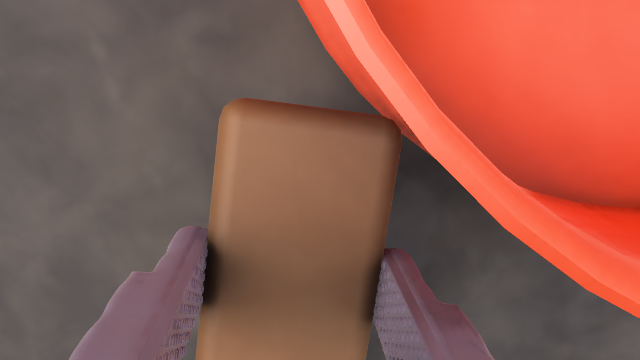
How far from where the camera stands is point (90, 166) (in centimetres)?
25.4

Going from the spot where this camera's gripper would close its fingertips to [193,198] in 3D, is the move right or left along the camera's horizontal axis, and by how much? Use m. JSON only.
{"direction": "left", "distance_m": 0.047}

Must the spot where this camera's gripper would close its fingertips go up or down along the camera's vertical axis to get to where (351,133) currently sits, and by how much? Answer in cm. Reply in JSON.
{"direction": "up", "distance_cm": 4.6}

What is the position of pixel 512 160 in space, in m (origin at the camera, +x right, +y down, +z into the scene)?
(0.086, -0.009, 0.258)

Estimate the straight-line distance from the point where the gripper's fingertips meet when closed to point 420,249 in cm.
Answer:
8.7

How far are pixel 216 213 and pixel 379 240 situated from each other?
54 mm

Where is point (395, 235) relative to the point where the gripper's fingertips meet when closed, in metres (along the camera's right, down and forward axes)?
(0.045, -0.006, 0.063)

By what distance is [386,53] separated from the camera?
0.11m

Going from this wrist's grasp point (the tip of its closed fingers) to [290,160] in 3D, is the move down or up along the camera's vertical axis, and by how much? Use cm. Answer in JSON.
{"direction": "up", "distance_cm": 3.8}

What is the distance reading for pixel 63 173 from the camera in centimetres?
25.4

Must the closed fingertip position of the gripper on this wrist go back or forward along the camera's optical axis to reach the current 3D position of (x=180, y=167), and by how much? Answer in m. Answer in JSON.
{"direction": "forward", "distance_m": 0.051}

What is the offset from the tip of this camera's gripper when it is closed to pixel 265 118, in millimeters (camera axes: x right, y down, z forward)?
(-7, -51, -27)

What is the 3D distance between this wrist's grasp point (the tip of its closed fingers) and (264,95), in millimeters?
84

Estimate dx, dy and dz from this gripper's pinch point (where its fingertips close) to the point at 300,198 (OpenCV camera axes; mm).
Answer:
(4, -26, -22)

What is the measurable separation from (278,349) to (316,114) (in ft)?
0.26

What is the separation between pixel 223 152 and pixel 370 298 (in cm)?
6.9

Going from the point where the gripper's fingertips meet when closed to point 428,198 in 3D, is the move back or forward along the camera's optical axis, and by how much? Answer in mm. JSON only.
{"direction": "forward", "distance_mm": 60}

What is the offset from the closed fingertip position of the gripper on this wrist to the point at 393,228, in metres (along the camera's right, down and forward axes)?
(0.044, -0.009, 0.063)

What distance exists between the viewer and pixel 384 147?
0.597 feet

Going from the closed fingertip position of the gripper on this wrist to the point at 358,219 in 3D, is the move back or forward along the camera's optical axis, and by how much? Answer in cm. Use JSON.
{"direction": "back", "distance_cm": 1.9}
